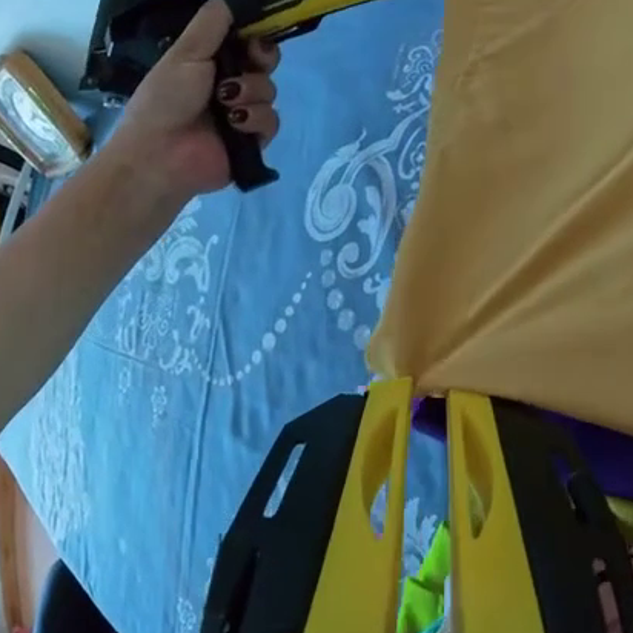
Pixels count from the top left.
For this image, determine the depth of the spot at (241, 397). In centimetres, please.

About 56.9 centimetres.

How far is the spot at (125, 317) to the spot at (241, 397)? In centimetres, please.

roughly 43.2 centimetres

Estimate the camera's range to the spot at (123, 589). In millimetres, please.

It's 715 millimetres away.

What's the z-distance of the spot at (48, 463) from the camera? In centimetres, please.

Roughly 108.8 centimetres.

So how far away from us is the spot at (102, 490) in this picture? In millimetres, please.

The spot at (102, 490) sits about 815 millimetres away.

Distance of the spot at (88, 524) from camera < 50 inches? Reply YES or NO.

YES

